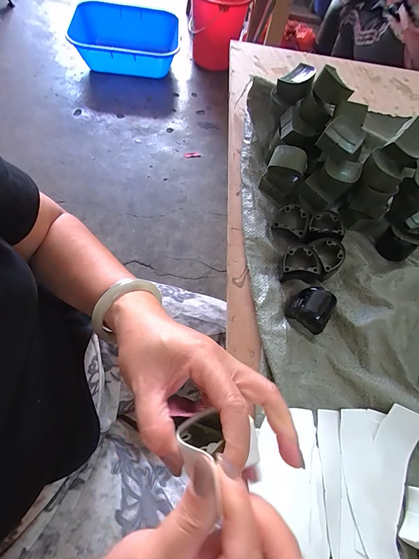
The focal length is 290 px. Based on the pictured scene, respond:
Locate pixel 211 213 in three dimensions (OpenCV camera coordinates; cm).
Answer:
(0.8, -30.0, 129.6)

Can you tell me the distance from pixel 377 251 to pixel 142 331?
0.35 m

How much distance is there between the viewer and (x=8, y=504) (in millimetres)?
262

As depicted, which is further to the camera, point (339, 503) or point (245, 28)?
point (245, 28)

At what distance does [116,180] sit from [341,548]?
4.578 feet

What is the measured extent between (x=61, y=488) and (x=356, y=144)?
21.29 inches

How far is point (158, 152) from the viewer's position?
145.8cm

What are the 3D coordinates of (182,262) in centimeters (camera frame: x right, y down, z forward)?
(-11.1, -6.9, 118.8)

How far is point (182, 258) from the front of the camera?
1.19 m

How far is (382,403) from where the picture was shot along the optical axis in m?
0.31

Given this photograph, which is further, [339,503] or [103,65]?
[103,65]

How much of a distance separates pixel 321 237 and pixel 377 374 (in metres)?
0.17

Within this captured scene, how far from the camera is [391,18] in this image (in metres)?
0.88

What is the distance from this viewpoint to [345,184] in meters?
0.37

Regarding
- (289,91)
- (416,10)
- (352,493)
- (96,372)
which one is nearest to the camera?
(352,493)

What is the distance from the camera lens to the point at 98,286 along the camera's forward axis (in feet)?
0.93

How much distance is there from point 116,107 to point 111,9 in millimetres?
724

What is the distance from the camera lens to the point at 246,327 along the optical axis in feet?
1.13

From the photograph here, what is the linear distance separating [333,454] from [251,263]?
22.7 centimetres

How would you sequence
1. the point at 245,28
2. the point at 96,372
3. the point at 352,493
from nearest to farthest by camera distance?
the point at 352,493 → the point at 96,372 → the point at 245,28

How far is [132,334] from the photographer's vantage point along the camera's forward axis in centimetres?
22.5

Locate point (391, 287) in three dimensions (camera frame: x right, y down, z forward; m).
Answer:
(0.233, 0.011, 0.365)

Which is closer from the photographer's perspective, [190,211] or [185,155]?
[190,211]
